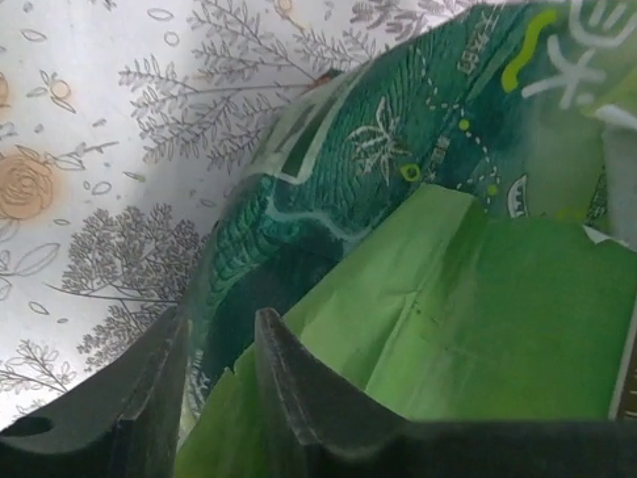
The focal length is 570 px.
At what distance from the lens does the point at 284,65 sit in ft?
0.908

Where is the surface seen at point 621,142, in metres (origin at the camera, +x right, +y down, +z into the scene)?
(0.069, -0.022, 0.142)

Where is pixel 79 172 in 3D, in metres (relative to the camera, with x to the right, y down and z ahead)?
(-0.101, -0.028, 0.227)

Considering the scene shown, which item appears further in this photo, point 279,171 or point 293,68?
point 293,68

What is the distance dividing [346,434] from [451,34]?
0.453 feet

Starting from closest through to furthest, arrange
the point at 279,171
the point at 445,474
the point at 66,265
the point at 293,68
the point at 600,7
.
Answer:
the point at 445,474, the point at 600,7, the point at 279,171, the point at 66,265, the point at 293,68

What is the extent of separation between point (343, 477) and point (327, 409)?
0.038 metres

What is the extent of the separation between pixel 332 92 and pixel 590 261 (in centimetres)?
10.0

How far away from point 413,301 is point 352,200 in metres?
0.040

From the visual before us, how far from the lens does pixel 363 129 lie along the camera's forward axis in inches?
7.03

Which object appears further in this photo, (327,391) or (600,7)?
(600,7)

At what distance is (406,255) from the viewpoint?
0.154 m

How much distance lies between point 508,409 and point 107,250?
0.171 metres

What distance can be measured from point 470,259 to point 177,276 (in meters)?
0.144

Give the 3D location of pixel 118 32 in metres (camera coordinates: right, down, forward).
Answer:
(-0.086, -0.089, 0.233)

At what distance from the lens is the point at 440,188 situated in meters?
0.162

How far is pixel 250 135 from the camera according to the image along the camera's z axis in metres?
0.268

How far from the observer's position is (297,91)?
281 millimetres

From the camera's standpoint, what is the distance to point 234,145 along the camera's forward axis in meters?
0.265

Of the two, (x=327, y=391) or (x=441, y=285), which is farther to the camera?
(x=441, y=285)

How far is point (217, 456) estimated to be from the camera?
120 mm

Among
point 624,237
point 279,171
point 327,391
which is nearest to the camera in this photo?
point 327,391

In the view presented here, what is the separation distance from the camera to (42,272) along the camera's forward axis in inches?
8.67
